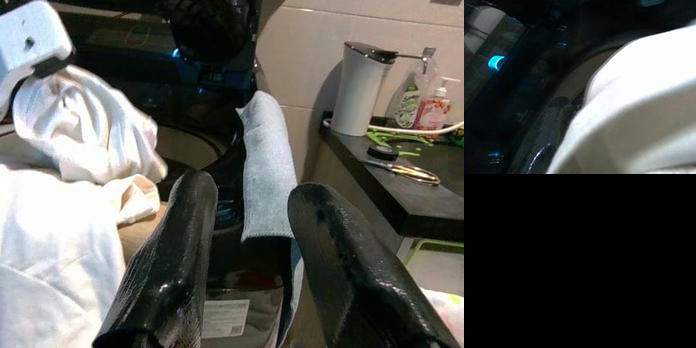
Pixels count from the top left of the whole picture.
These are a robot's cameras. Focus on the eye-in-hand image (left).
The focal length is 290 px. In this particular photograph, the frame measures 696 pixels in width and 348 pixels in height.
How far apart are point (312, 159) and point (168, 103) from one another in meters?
0.552

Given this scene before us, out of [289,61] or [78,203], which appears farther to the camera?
[289,61]

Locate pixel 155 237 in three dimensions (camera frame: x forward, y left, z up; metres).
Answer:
(0.068, 0.017, -0.015)

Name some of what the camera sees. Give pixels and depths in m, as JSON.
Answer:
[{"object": "white jug", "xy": [360, 87], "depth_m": 0.775}]

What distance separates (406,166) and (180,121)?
495 mm

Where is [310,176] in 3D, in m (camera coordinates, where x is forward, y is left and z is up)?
(1.013, -0.280, -0.018)

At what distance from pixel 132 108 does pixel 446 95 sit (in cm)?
93.5

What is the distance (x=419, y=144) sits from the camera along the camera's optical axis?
31.25 inches

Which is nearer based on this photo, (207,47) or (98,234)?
(98,234)

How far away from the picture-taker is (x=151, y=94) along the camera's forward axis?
0.629m

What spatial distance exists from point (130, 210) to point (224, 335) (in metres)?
0.171

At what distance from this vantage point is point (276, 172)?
27.6cm

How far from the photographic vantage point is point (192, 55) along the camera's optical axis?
0.576m

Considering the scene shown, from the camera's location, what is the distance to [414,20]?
814mm

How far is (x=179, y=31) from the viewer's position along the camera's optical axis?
532mm

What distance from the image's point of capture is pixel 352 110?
2.615 ft

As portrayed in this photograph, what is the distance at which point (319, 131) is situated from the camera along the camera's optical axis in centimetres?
92.7

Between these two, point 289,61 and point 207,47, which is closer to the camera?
point 207,47
